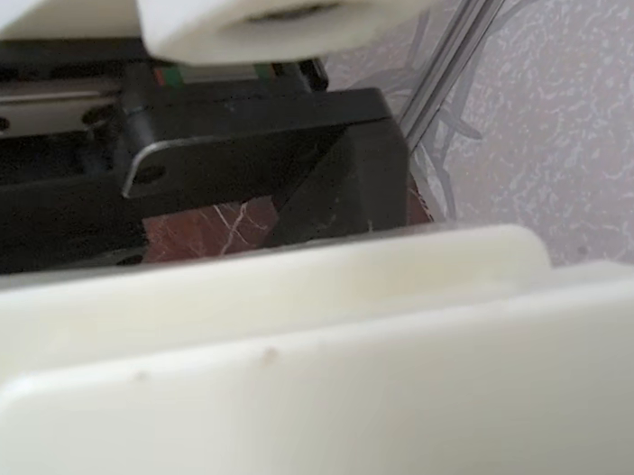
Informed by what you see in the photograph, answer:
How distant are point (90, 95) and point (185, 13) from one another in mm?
67

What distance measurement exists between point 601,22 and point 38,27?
616 mm

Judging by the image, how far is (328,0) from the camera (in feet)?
0.232

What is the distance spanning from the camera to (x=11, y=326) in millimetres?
56

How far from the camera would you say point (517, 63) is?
701mm

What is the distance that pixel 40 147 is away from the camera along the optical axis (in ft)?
0.442

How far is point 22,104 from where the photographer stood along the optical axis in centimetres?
12.4

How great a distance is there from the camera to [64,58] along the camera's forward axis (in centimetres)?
12.6

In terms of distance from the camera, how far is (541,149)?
0.664 metres

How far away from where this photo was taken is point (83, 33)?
12.6cm

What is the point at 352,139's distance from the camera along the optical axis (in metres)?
0.152

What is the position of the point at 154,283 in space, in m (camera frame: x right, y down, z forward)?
(-0.016, 0.004, 0.059)

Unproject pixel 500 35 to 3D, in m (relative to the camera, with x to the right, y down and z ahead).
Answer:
(0.221, -0.224, 0.729)

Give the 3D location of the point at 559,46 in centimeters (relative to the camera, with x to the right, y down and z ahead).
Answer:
(26.1, -19.0, 65.0)
